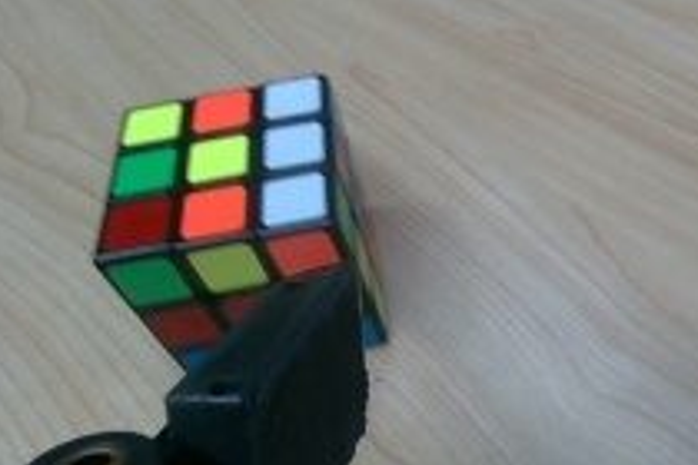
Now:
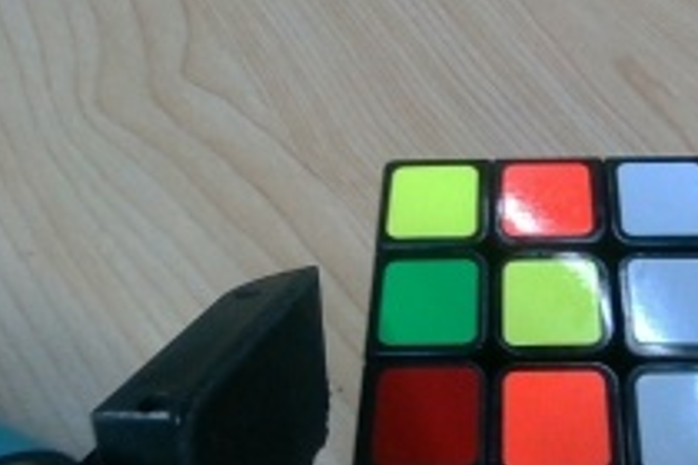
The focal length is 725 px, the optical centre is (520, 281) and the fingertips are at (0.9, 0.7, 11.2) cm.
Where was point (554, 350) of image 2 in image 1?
[217, 180]
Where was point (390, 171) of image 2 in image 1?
[127, 114]
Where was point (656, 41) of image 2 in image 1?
[378, 51]
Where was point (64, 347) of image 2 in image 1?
out of view
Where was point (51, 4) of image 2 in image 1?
out of view
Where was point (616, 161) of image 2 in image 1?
[265, 85]
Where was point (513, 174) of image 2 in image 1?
[203, 102]
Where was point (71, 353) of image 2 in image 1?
out of view
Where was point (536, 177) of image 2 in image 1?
[217, 101]
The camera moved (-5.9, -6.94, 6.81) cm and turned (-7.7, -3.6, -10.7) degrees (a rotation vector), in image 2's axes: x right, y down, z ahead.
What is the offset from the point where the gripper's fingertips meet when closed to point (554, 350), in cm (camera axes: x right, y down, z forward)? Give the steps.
Same point in image 1: (217, 180)
Lens distortion: small
With the camera's turn undone = (217, 180) rotated by (7.7, 3.6, 10.7) degrees = (293, 31)
Parallax in y = 31 - 350 = -319 px
Pixels from centre = 31 - 281 = -250 px
Depth = (focal length * move down - pixels from centre * move ahead) / parallax = (725 * (-6.94) - (-250) * 6.81) / (-319) = (-5031.5 - (-1702.5)) / (-319) = -3329 / (-319) = 10.4 cm
Right of the camera = (x - centre x) * depth / focal length = (554 - 520) * 10.4 / 725 = 0.5 cm
Down from the camera = (y - centre y) * depth / focal length = (350 - 281) * 10.4 / 725 = 1.0 cm
Offset = (right, down, depth) - fingertips = (0.5, 1.0, 10.4) - (0.9, 0.7, 11.2) = (-0.4, 0.3, -0.8) cm
Between the fingers? yes
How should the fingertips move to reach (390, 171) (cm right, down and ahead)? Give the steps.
Same point in image 1: (127, 114)
Lens distortion: small
With the camera's turn undone = (127, 114) rotated by (7.7, 3.6, 10.7) degrees = (214, -54)
Parallax in y = -54 - 171 = -225 px
Pixels from centre = -54 - 281 = -335 px
Depth = (focal length * move down - pixels from centre * move ahead) / parallax = (725 * (-6.94) - (-335) * 6.81) / (-225) = (-5031.5 - (-2281.35)) / (-225) = -2750.15 / (-225) = 12.2 cm
Right of the camera = (x - centre x) * depth / focal length = (390 - 520) * 12.2 / 725 = -2.2 cm
Down from the camera = (y - centre y) * depth / focal length = (171 - 281) * 12.2 / 725 = -1.9 cm
Offset = (right, down, depth) - fingertips = (-2.2, -1.9, 12.2) - (0.9, 0.7, 11.2) = (-3.1, -2.6, 1.0) cm
Between the fingers? no
